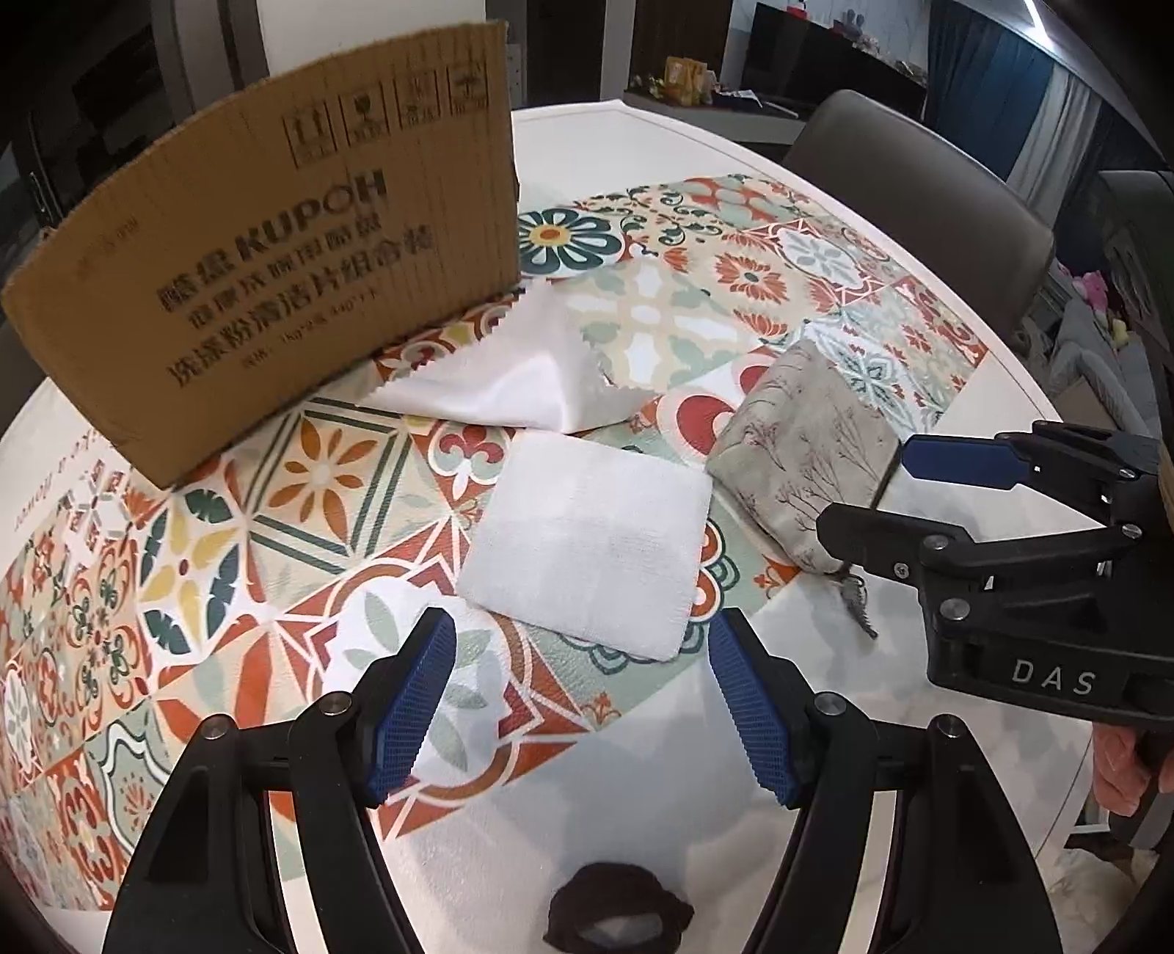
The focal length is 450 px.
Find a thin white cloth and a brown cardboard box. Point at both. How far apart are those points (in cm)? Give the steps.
Thin white cloth: at (588, 534), depth ≈ 16.4 cm
Brown cardboard box: at (332, 210), depth ≈ 12.9 cm
Gap in the image plane ≈ 16.1 cm
Depth gap = 16.4 − 12.9 = 3.5 cm
Distance = √(gap in the image plane² + depth gap²) = √(16.1² + 3.5²) = 16.5 cm
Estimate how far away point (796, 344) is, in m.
0.185
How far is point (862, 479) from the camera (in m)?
0.173
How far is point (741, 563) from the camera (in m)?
0.166
